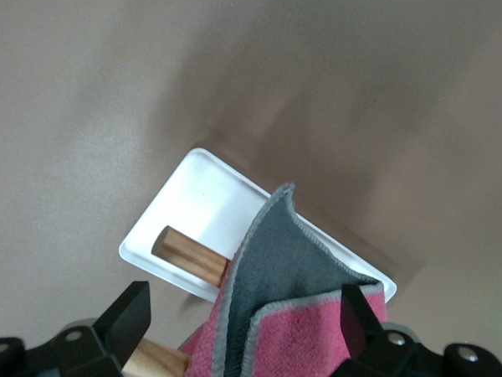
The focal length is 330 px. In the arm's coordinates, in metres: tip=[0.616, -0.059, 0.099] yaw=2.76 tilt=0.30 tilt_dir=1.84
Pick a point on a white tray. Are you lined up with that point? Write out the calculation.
White tray: pixel (206, 200)
Spot straight below the gripper: (246, 302)
Gap right in the image ≈ -0.017 m
Gap up in the image ≈ 0.017 m
Image right, in the arm's axes = (cos(yaw), sin(yaw)) = (cos(2.76), sin(2.76)) = (-0.928, 0.372)
Image up, in the arm's axes = (-sin(yaw), cos(yaw)) = (-0.372, -0.928)
Move = gap right · image right + gap up · image up = -0.017 · (-0.928, 0.372) + 0.017 · (-0.372, -0.928) = (0.009, -0.022) m
New position = tip + move = (0.616, -0.059) + (0.009, -0.022) = (0.625, -0.081) m
Distance to move = √(0.009² + (-0.022)²) = 0.024 m
Lined up (within 0.02 m)? 0.024 ≥ 0.02, so no
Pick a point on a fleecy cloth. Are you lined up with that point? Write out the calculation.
Fleecy cloth: pixel (284, 280)
Spot straight below the gripper: (246, 302)
Gap right in the image ≈ 0.021 m
Gap up in the image ≈ 0.006 m
Image right, in the arm's axes = (cos(yaw), sin(yaw)) = (cos(2.76), sin(2.76)) = (-0.928, 0.372)
Image up, in the arm's axes = (-sin(yaw), cos(yaw)) = (-0.372, -0.928)
Move = gap right · image right + gap up · image up = 0.021 · (-0.928, 0.372) + 0.006 · (-0.372, -0.928) = (-0.022, 0.002) m
New position = tip + move = (0.616, -0.059) + (-0.022, 0.002) = (0.594, -0.057) m
Distance to move = √((-0.022)² + 0.002²) = 0.022 m
Lined up (within 0.02 m)? 0.022 ≥ 0.02, so no
